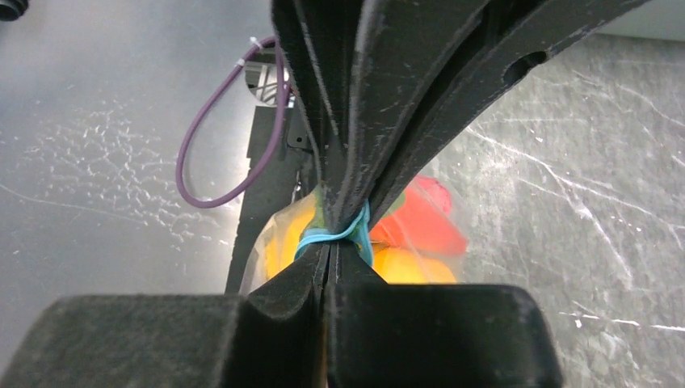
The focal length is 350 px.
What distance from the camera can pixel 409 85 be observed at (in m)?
0.071

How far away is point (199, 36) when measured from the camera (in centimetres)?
44.3

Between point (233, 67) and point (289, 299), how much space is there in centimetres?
41.9

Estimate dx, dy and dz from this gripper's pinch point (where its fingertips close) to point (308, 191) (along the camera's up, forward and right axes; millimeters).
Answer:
(20, 244, -39)

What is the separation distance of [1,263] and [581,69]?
71.1cm

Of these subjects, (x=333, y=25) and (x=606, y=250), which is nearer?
(x=333, y=25)

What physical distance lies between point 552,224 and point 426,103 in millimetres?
379

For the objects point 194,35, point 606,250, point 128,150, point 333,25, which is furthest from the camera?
point 194,35

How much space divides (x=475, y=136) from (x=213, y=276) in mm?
336

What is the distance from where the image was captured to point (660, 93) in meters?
0.423

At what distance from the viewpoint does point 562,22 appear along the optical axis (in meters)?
0.061

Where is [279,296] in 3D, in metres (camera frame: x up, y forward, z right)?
(-0.023, 0.078, -0.015)

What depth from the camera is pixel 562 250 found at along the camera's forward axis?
381 millimetres

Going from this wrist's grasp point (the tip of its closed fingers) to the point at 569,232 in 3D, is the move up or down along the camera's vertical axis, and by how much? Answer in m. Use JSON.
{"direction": "down", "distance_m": 0.026}

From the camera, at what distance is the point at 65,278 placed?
37.7cm

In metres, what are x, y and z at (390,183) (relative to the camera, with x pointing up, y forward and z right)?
(0.003, 0.100, 0.012)

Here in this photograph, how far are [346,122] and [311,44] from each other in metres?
0.022

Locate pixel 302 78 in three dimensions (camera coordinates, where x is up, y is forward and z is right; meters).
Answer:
(0.036, 0.112, -0.015)

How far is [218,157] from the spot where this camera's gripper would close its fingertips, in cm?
30.2

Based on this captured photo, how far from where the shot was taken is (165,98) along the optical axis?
42.4cm

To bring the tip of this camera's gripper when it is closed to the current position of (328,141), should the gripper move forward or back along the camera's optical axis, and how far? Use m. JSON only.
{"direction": "back", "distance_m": 0.034}

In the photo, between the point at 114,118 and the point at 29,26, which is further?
the point at 29,26

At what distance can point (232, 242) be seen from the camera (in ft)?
1.258

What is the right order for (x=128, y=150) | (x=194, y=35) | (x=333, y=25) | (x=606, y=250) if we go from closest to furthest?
1. (x=333, y=25)
2. (x=606, y=250)
3. (x=128, y=150)
4. (x=194, y=35)

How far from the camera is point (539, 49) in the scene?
67mm

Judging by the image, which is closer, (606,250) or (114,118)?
(606,250)

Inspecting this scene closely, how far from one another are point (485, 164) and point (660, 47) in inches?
11.03
